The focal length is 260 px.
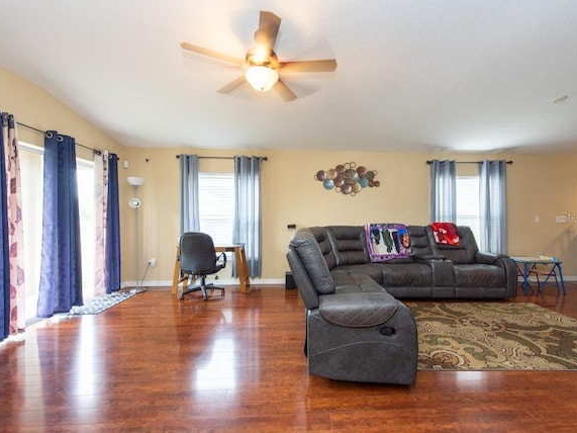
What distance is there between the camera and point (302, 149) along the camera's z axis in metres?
4.61

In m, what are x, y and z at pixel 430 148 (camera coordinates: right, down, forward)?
(2.51, -1.19, 4.44)

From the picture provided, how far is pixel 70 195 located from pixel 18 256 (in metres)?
0.84

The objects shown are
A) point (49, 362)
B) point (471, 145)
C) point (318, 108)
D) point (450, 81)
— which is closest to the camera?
point (49, 362)

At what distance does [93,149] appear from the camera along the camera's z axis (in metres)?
3.74

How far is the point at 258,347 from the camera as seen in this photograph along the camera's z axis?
2.30 meters

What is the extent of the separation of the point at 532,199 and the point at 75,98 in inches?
286

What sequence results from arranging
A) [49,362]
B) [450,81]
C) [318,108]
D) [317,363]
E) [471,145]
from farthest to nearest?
[471,145]
[318,108]
[450,81]
[49,362]
[317,363]

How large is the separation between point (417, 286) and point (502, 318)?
0.95 metres

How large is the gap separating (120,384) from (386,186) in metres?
4.48

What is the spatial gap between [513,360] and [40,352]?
3920mm

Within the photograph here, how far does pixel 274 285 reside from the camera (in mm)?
4503

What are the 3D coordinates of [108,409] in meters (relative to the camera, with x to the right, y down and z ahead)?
(-1.08, 1.16, 1.59)

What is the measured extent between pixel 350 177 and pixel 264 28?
3.26 meters

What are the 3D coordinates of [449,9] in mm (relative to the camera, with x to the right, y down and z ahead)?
(1153, -1478, 1808)

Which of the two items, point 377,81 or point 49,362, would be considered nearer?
point 49,362

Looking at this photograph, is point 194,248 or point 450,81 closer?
point 450,81

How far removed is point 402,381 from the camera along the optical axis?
1680 mm

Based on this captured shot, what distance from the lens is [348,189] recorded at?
4675 mm

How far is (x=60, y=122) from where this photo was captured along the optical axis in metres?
3.18

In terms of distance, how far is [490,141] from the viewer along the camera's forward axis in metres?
4.09

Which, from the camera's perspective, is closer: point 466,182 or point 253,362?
point 253,362

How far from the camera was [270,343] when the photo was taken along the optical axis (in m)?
2.37
